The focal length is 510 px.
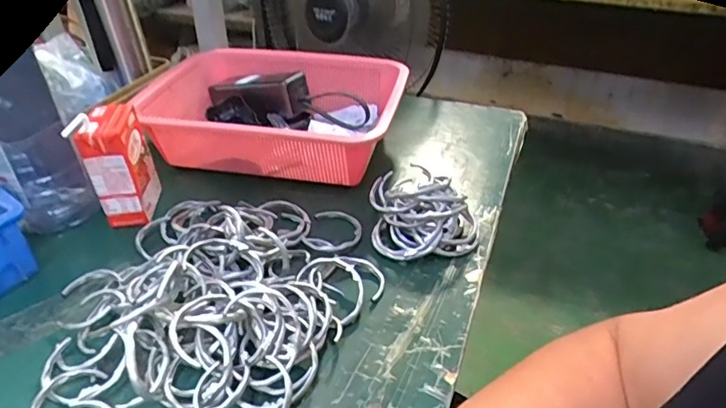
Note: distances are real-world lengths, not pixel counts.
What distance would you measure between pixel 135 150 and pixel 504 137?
0.428m

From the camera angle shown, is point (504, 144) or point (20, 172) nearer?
point (20, 172)

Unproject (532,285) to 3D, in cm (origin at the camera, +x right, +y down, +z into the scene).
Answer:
(46.2, 22.1, 139.2)

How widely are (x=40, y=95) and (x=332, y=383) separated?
0.390 m

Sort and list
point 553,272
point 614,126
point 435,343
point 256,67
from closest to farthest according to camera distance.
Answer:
point 435,343 → point 256,67 → point 553,272 → point 614,126

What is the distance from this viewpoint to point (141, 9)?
1878mm

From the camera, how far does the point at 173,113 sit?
61.7cm

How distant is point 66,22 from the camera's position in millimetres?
814

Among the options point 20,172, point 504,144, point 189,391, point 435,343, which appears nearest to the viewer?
point 189,391

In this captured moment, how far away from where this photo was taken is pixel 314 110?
2.092 ft

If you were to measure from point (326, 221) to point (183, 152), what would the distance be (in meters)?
0.182

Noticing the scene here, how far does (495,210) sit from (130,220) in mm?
376

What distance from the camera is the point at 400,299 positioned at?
1.433 feet

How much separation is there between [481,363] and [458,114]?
2.294 ft

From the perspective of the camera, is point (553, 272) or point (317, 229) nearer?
point (317, 229)

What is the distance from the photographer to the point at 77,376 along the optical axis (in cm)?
37.6

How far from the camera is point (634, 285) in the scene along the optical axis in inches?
54.19

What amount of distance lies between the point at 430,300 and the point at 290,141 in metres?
0.211

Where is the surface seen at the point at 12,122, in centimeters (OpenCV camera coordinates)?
(-33.1, -7.7, 48.2)

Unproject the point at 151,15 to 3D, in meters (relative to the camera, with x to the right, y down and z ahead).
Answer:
(-0.764, -0.684, 1.845)

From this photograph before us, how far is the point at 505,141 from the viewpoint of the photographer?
632mm

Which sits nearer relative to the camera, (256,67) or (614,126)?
(256,67)

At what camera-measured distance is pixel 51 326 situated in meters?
0.419
